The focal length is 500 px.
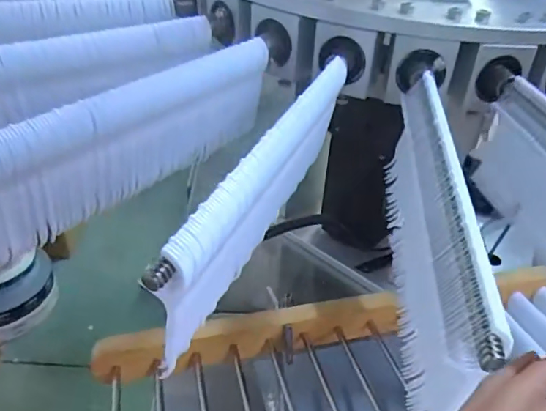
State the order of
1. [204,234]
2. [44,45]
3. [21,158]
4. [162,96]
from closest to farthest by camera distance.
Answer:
[204,234]
[21,158]
[162,96]
[44,45]

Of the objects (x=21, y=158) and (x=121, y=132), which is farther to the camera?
(x=121, y=132)

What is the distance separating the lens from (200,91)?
1.015 feet

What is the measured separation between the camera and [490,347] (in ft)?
0.480

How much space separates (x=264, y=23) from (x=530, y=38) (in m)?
0.176

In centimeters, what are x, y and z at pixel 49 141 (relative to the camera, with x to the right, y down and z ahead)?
(-10.2, -2.9, 23.6)

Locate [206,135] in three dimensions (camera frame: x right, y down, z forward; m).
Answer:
(-0.044, -0.046, 0.339)

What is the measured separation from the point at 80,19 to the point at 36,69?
0.094 metres

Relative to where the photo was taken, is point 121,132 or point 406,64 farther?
point 406,64

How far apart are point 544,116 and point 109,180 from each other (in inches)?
9.74

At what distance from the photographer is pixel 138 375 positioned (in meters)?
0.357

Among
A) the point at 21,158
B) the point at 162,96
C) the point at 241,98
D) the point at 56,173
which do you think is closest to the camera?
the point at 21,158

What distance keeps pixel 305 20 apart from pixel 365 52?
0.146ft

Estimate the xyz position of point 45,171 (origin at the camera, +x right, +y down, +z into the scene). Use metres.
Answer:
(-0.107, -0.016, 0.244)

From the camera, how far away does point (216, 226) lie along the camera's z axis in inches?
7.34

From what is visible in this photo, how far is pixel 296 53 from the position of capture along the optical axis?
347 millimetres

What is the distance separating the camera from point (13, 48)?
0.304 metres

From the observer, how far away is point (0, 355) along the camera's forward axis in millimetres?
1487

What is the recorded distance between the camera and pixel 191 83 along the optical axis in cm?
29.9

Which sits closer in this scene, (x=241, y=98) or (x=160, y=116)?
(x=160, y=116)

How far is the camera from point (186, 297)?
18.2 centimetres

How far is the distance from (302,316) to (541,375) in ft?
0.663

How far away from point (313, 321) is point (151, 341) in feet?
0.403
